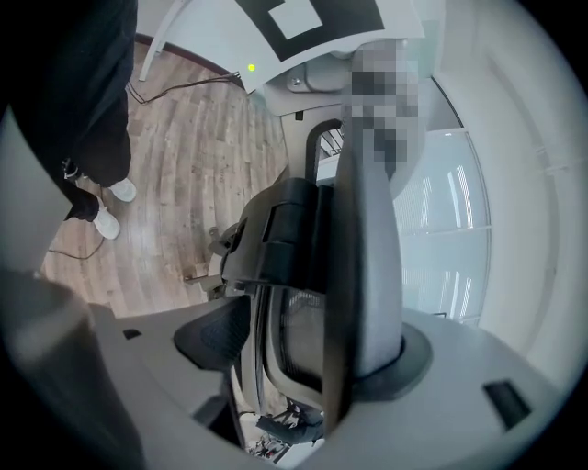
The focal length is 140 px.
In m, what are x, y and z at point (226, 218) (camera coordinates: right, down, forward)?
(-0.592, -0.114, 1.086)

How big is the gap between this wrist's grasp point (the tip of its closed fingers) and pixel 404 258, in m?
1.671

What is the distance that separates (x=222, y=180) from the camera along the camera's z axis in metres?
1.067

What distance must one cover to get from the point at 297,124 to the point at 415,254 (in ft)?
5.662

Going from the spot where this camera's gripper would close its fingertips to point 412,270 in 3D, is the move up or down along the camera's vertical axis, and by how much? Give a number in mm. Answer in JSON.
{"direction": "down", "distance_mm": 369}

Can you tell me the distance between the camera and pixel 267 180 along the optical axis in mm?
1522

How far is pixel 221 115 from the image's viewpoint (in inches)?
40.58

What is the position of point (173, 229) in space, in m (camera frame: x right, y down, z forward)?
(-0.812, -0.017, 0.733)

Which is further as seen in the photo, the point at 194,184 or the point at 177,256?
the point at 194,184

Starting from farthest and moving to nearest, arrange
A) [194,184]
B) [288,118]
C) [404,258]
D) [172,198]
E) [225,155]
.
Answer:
[404,258] > [225,155] > [194,184] > [172,198] > [288,118]

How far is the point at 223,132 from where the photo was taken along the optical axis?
1065 millimetres

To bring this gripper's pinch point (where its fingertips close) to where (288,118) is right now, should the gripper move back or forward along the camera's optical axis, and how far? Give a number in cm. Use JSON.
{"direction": "back", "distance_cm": 2.7}

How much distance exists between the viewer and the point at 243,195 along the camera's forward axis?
4.082ft

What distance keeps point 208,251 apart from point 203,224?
20.1cm

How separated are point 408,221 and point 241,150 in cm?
187.9

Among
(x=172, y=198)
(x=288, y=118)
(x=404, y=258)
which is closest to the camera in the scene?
(x=288, y=118)

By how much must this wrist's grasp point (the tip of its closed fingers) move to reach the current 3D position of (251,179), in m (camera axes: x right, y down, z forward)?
(-0.462, -0.586, 1.225)

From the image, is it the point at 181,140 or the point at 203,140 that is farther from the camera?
the point at 203,140

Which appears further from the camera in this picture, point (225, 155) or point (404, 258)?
point (404, 258)

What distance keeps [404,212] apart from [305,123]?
5.383 ft

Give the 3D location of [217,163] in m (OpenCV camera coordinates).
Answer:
(-0.683, -0.580, 1.024)

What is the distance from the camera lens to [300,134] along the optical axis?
88 mm

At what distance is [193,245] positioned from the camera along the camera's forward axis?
0.840m

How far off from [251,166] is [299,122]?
147.4 centimetres

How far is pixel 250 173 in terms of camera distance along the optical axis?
4.338ft

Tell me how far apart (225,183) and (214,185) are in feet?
0.367

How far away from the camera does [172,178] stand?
0.727m
